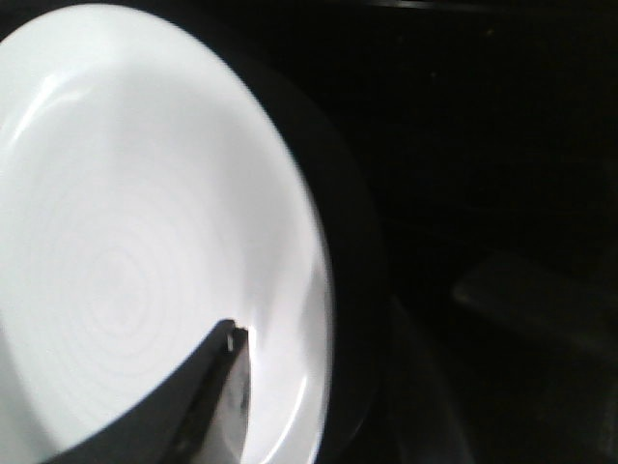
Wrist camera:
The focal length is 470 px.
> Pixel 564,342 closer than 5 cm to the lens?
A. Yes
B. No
B
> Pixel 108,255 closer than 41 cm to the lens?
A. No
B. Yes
B
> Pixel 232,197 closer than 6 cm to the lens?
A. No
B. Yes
A
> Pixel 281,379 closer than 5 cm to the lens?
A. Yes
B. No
B
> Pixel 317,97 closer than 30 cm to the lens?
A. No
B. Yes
B
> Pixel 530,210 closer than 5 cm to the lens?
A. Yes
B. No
B
